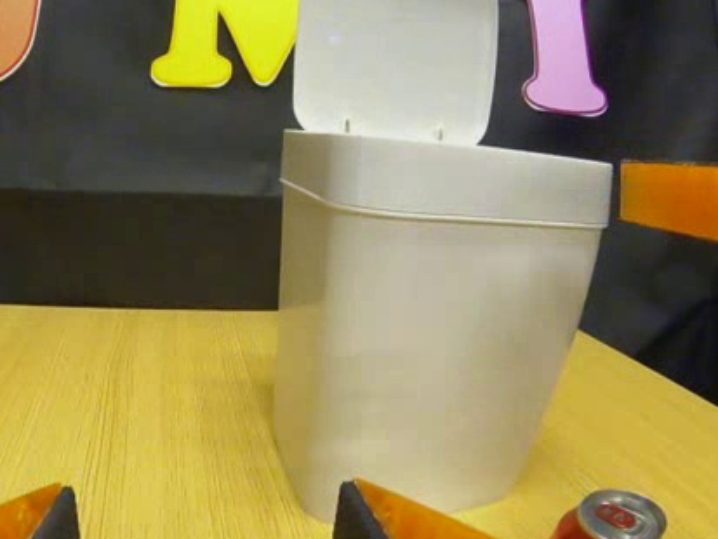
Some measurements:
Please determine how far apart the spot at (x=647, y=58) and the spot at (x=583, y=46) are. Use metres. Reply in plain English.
About 0.13 m.
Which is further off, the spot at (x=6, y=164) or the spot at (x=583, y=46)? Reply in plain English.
The spot at (x=583, y=46) is further away.
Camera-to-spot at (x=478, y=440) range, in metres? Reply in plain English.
The depth is 0.32 m.
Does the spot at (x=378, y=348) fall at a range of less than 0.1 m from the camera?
nope
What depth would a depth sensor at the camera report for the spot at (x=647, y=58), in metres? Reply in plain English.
I'd say 0.81 m.
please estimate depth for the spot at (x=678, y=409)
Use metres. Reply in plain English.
That's 0.54 m.
